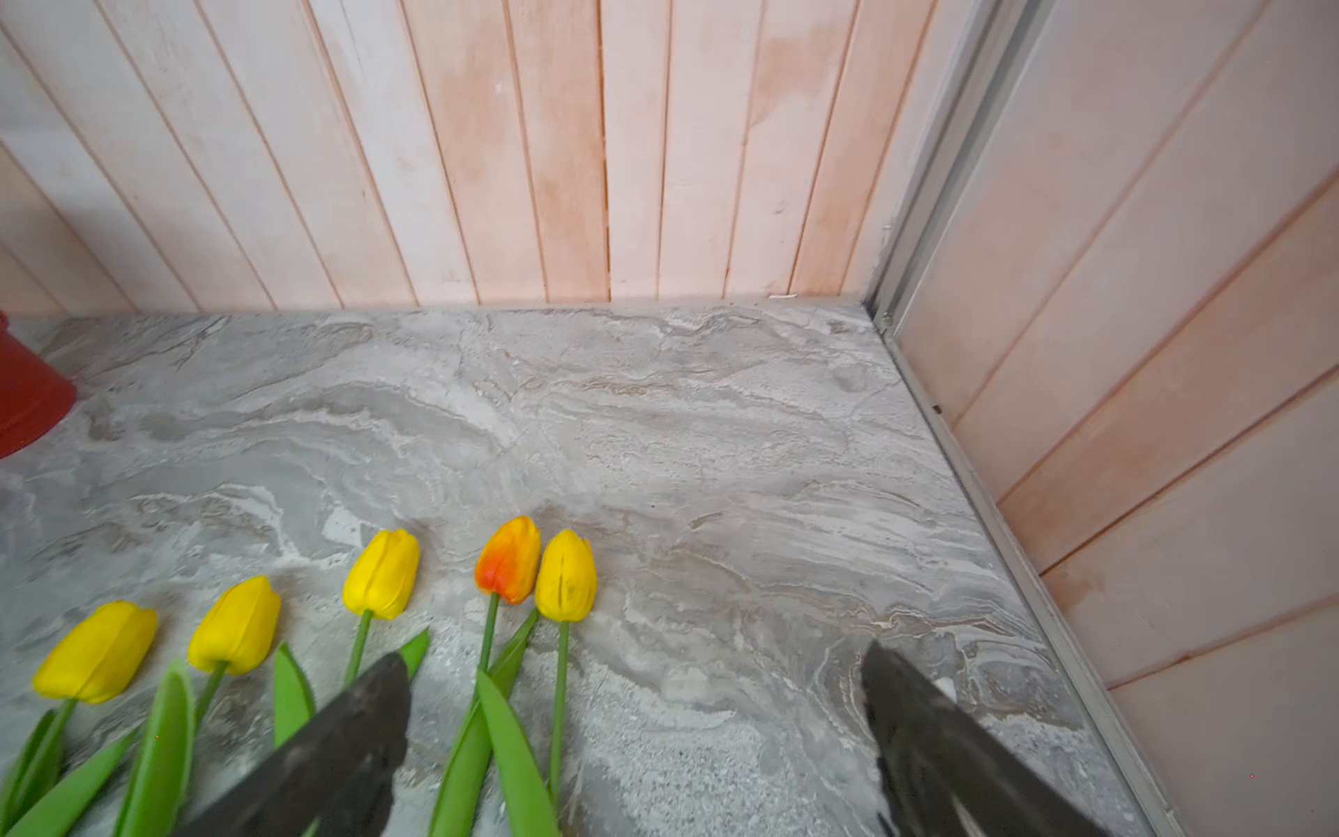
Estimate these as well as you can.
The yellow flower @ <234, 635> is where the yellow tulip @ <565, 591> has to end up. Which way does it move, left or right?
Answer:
left
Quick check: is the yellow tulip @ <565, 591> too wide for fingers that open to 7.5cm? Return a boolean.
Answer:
false
